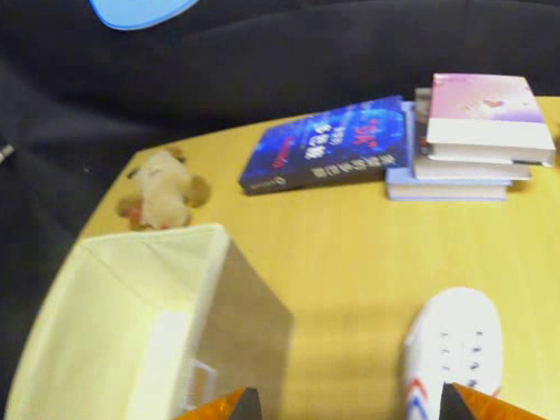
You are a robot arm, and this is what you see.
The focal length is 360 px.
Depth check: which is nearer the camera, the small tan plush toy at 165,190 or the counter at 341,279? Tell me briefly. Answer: It's the counter.
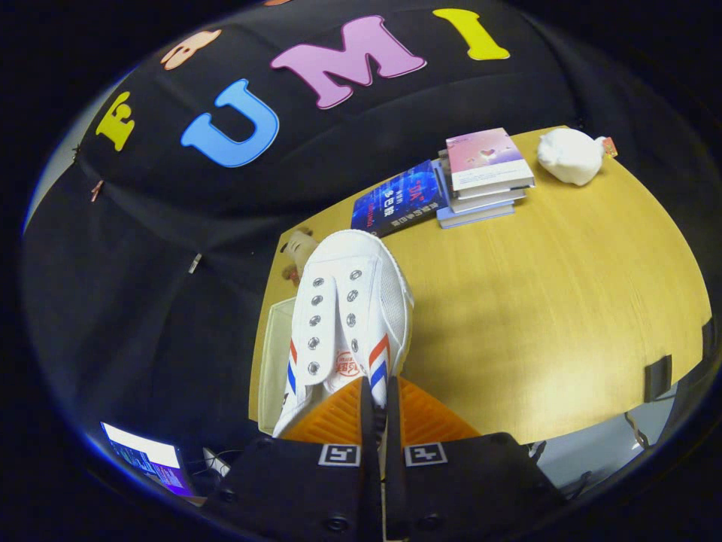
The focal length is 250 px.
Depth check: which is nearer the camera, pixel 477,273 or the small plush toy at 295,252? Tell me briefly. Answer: It's pixel 477,273.
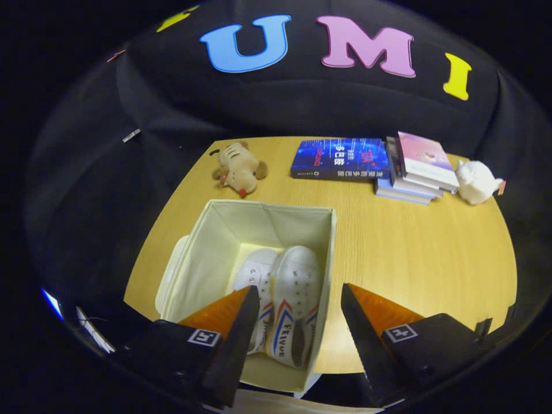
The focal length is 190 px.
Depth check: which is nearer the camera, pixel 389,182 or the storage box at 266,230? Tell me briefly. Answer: It's the storage box at 266,230.
